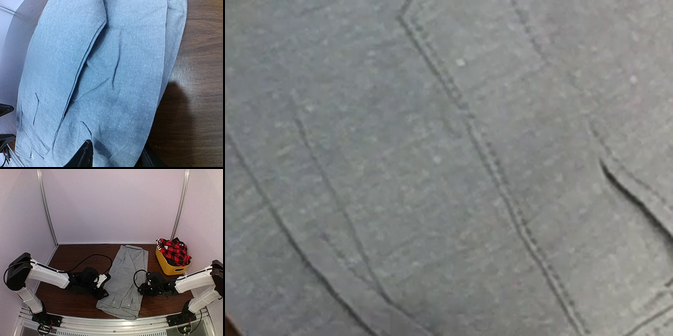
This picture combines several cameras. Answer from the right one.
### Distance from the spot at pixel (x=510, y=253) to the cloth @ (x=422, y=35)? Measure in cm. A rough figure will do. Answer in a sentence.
From the cloth @ (x=422, y=35) to the spot at pixel (x=510, y=253) it is 5 cm.

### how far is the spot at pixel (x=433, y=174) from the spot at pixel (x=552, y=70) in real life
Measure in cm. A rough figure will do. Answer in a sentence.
A straight line from the spot at pixel (x=552, y=70) to the spot at pixel (x=433, y=174) would be 4 cm long.

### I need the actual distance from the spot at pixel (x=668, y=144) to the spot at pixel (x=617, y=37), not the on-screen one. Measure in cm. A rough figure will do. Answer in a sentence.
The vector from the spot at pixel (x=668, y=144) to the spot at pixel (x=617, y=37) has a length of 3 cm.

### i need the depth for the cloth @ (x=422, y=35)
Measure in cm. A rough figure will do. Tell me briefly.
The camera is separated from the cloth @ (x=422, y=35) by 13 cm.

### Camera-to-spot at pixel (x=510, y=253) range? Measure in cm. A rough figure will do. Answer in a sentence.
From the viewpoint of this photo, the spot at pixel (x=510, y=253) is 13 cm away.

